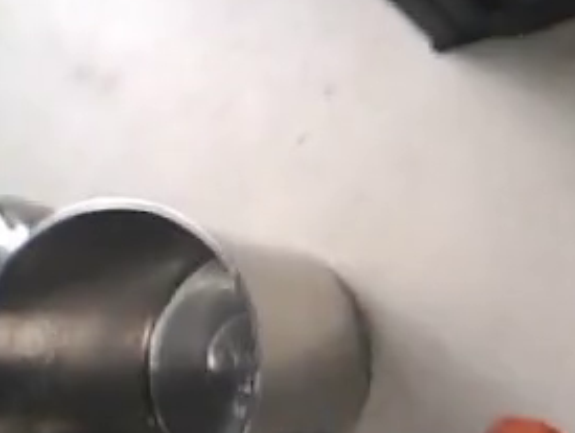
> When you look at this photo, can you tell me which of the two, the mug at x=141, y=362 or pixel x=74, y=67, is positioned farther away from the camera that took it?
Pixel x=74, y=67 is further away.
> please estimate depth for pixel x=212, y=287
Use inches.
Somewhere near 13.0 in.
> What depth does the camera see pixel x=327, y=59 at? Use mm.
Depth: 334 mm.
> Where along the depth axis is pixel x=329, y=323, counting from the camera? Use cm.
28.3 cm or so.
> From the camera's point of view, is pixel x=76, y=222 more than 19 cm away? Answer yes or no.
Yes
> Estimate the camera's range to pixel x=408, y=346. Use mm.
Roughly 305 mm from the viewpoint.
